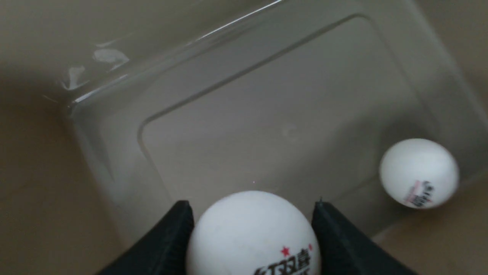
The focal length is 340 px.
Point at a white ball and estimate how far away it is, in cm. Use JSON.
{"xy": [253, 238], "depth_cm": 9.3}
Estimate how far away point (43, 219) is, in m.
0.154
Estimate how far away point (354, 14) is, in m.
0.235
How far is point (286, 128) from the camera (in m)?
0.218
